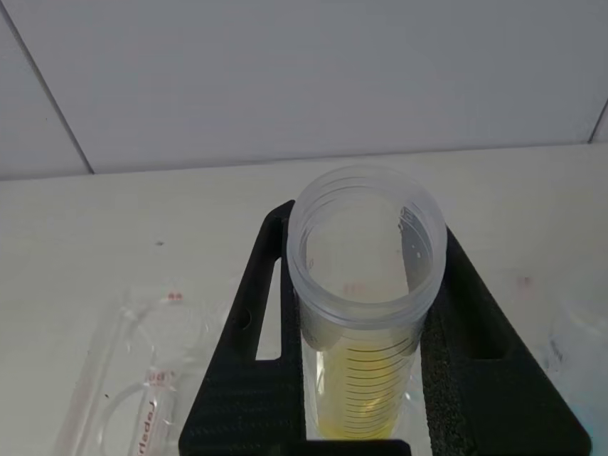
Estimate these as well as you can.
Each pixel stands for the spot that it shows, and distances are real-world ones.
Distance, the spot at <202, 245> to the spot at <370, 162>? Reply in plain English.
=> Straight line: 145 millimetres.
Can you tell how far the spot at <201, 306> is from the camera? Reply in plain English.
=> The depth is 286 millimetres.
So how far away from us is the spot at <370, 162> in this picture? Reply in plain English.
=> I'd estimate 364 millimetres.
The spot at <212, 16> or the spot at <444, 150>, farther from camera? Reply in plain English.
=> Looks like the spot at <444, 150>.
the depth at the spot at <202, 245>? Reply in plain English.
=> Its depth is about 320 millimetres.
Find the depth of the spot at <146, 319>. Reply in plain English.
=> It's about 284 millimetres away.
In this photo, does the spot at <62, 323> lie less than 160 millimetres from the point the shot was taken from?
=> no
